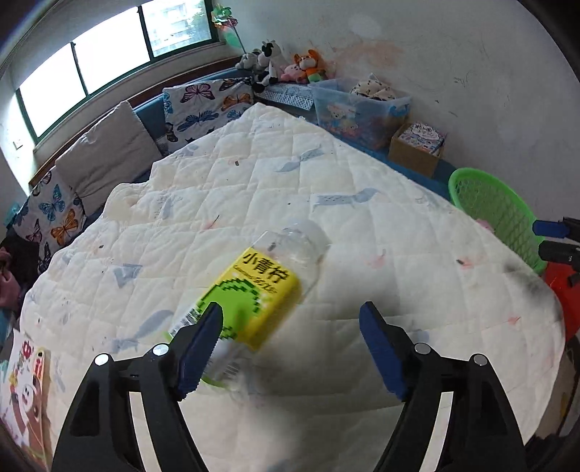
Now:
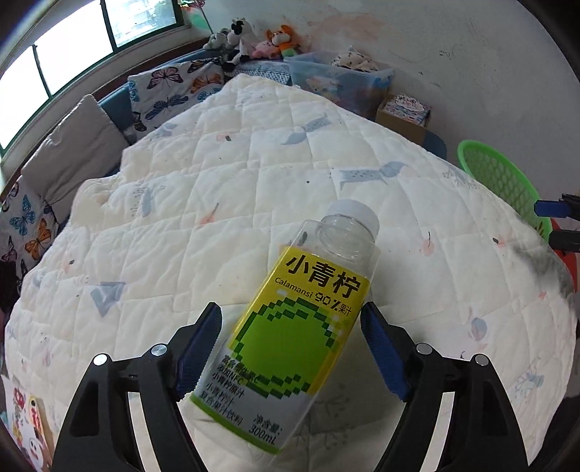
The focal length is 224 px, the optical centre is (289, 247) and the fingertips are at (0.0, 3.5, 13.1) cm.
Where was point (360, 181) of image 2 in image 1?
[331, 204]
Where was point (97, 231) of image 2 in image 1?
[125, 225]
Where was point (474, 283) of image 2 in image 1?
[423, 298]
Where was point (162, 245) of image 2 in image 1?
[173, 242]
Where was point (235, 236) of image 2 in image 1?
[225, 241]
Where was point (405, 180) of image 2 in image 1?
[374, 204]
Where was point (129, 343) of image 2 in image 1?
[137, 307]
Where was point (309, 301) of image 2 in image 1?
[250, 281]
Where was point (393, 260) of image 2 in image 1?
[341, 269]
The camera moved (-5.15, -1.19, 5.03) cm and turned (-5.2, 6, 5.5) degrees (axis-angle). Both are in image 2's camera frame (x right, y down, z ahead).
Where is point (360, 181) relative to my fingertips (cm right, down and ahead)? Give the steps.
Same point in image 1: (331, 204)
Lens distortion: small
Without the rotation = (331, 204) rotated by (5.2, -6, -5.5) degrees = (302, 180)
Shift in x = 302 - 360 = -58 px
Pixels from centre = 302 - 289 = 13 px
Depth = (focal length * move right - pixels from centre * move ahead) / shift = (224 * (-5.15) - 13 * 5.03) / (-58) = (-1153.6 - 65.39) / (-58) = -1218.99 / (-58) = 21.0 cm
Right of the camera: about 7.2 cm
Down from the camera: about -6.6 cm
Offset = (right, down, depth) - fingertips = (7.2, -6.6, 21.0) - (0.0, 3.5, 13.1) = (7.2, -10.1, 7.9) cm
Between the fingers? no
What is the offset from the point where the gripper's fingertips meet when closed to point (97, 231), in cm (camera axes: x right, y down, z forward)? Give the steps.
Same point in image 1: (125, 225)
Lens distortion: too large to triangulate
Depth: about 19.8 cm
Right of the camera: about -23.5 cm
Down from the camera: about -1.9 cm
Offset = (right, down, depth) - fingertips = (-23.5, -1.9, 19.8) - (0.0, 3.5, 13.1) = (-23.5, -5.4, 6.7) cm
Between the fingers? no
